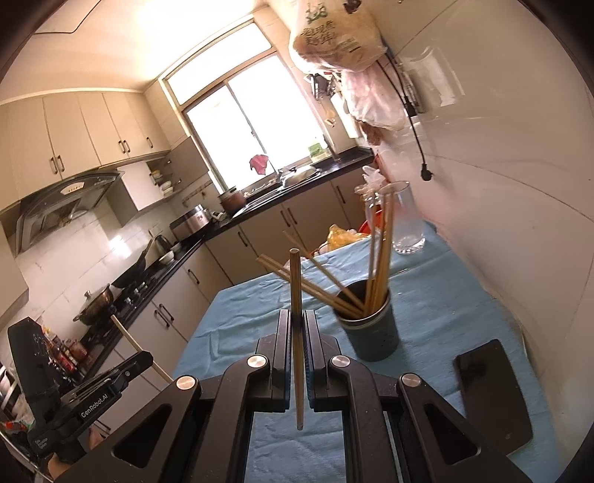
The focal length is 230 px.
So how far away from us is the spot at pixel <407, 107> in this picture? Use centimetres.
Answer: about 45.9 centimetres
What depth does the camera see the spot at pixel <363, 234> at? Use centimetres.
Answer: about 97.7 centimetres
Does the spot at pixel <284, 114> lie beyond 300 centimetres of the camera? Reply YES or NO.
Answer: NO
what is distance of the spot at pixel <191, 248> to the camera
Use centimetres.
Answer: about 164.9 centimetres
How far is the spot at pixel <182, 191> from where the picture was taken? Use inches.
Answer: about 84.2 inches
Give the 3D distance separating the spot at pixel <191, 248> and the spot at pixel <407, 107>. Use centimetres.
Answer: about 165.1 centimetres
